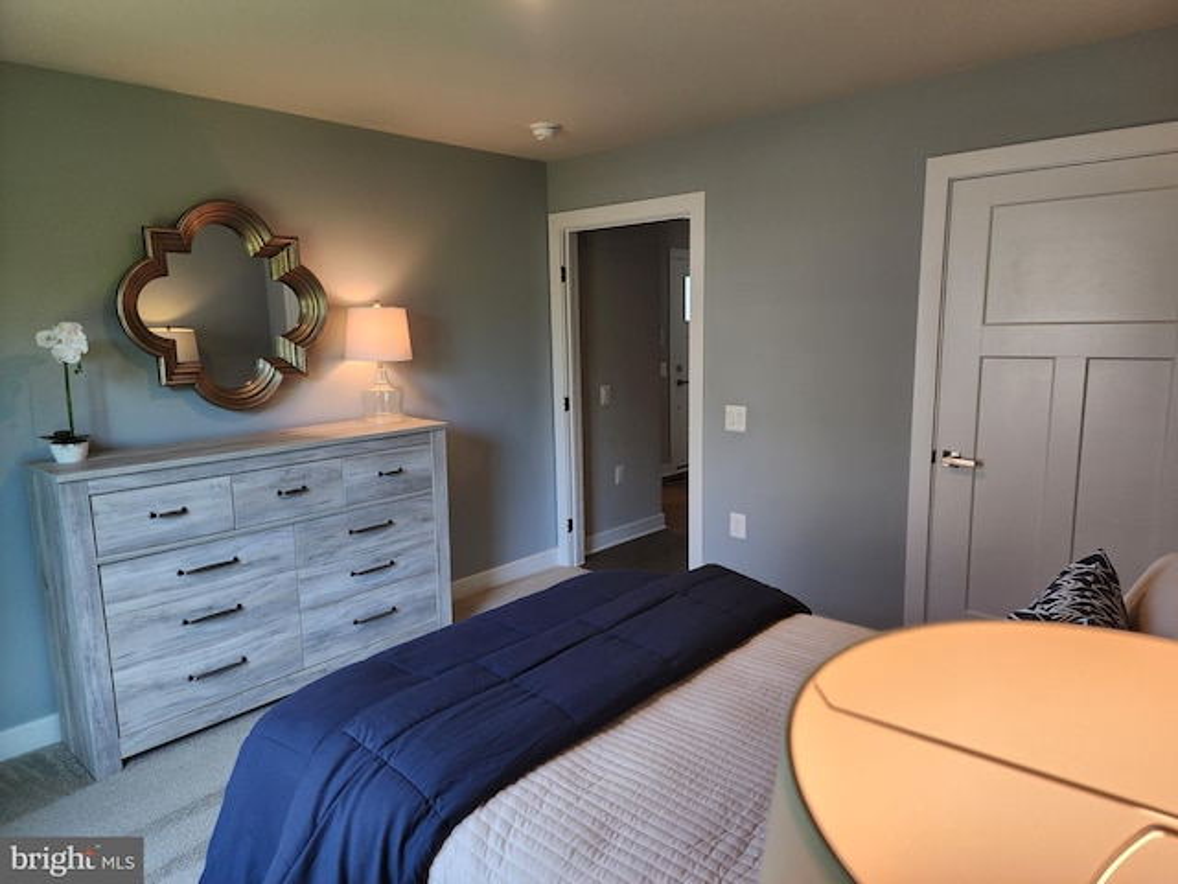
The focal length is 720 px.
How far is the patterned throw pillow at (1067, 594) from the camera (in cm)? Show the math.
Edge pixels: (1008, 615), (1128, 626)
Actual span ≈ 23.3 cm
Span in the image = √((1128 - 1008)² + (626 - 615)²) = 121 px
Depth = focal length · actual span / span in the image = 720 · 23.3 / 121 = 138.6 cm
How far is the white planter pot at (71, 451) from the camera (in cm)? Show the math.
Edge pixels: (49, 448), (89, 445)
Actual span ≈ 13.9 cm
Span in the image = √((89 - 49)² + (448 - 445)²) = 40 px
Depth = focal length · actual span / span in the image = 720 · 13.9 / 40 = 250.2 cm
